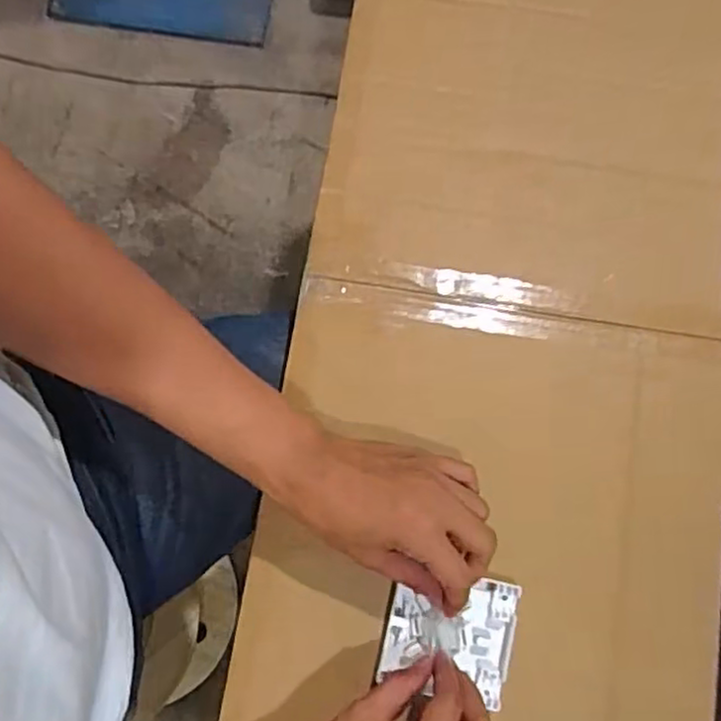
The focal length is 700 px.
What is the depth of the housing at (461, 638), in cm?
49.0
